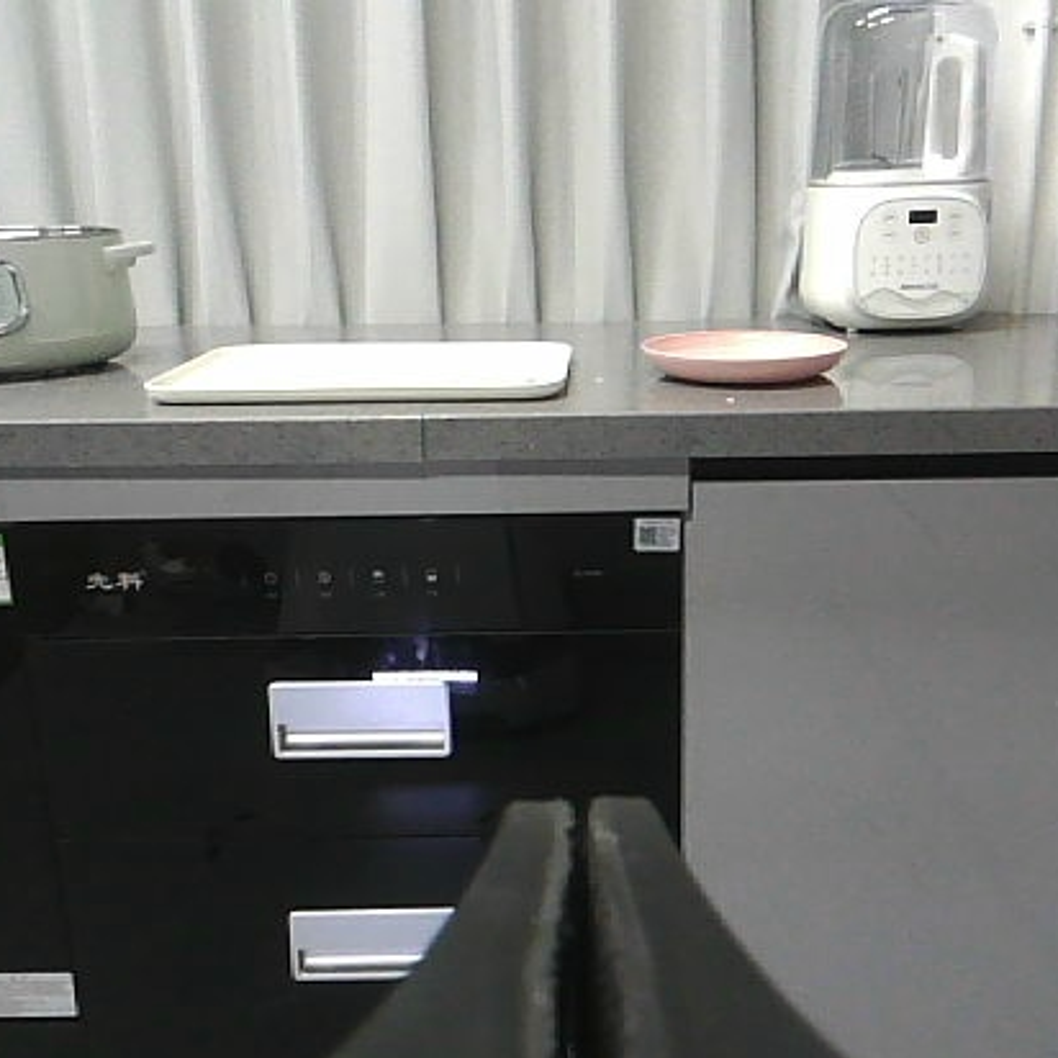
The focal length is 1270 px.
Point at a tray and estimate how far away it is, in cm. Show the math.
Location: (214, 383)
Opposite edges: (162, 374), (568, 369)
Size in pixels = √((568 - 162)² + (374 - 369)²) = 406 px
True size ≈ 39.4 cm
Distance = focal length · true size / size in pixels = 1270 · 39.4 / 406 = 123.2 cm
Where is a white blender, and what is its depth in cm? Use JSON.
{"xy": [894, 250], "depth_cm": 142.9}
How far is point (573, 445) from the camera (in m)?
1.070
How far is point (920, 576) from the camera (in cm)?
109.5
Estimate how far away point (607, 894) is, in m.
0.091
